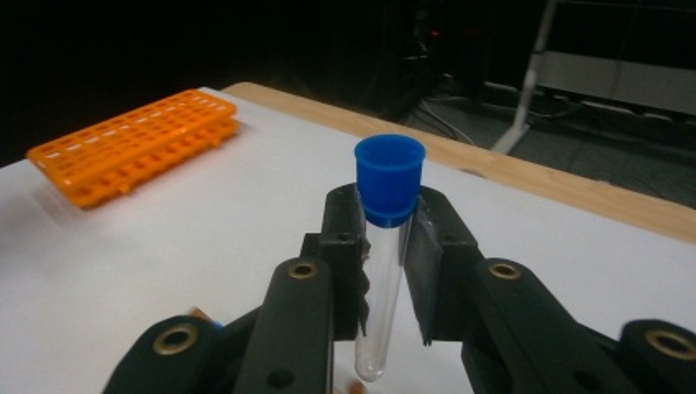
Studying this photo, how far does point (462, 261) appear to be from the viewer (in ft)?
0.24

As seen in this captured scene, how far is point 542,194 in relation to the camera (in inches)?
17.15

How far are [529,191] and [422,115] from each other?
155.6 centimetres

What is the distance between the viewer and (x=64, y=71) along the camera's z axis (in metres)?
0.91

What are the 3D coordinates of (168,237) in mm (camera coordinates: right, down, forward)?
(-193, 44, 383)

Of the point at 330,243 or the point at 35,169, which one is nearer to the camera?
the point at 330,243

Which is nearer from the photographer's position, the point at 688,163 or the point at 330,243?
the point at 330,243

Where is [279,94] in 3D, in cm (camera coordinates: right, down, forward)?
(-13.4, -20.3, 70.7)

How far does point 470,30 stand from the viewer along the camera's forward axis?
172.9 cm

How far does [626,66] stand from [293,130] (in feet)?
4.81

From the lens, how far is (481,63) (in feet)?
5.39

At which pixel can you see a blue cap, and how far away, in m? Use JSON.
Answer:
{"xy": [391, 176], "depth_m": 0.069}

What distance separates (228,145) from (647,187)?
1592 millimetres

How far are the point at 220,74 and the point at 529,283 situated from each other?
4.963ft

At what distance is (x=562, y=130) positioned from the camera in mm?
1730

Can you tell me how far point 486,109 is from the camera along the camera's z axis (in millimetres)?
1948

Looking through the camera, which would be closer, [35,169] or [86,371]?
[86,371]

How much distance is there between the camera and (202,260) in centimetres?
35.4

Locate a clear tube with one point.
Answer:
(378, 288)
